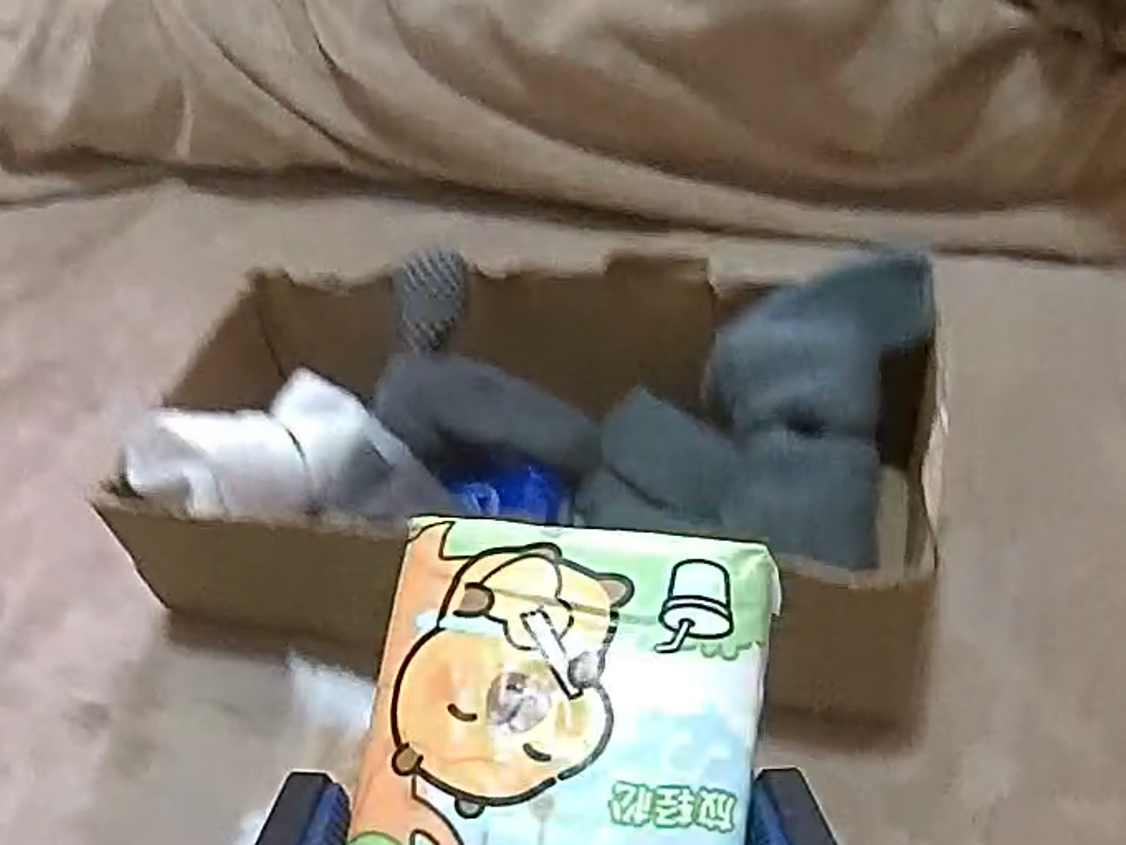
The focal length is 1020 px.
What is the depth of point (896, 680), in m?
0.265
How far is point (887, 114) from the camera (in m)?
0.417
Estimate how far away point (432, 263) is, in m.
0.334
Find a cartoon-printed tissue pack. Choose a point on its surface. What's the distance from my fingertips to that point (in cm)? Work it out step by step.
Where the fingertips would meet: pixel (550, 810), depth ≈ 12.9 cm
Cartoon-printed tissue pack: pixel (559, 786), depth ≈ 10.7 cm
Forward = object depth - fingertip depth = 10.7 - 12.9 = -2.2 cm
Right of the fingertips ≈ 0.1 cm
Down from the fingertips ≈ -0.9 cm
Straight-line distance = sqrt(forward^2 + right^2 + down^2) = sqrt((-2.2)^2 + 0.1^2 + (-0.9)^2) = 2.4 cm
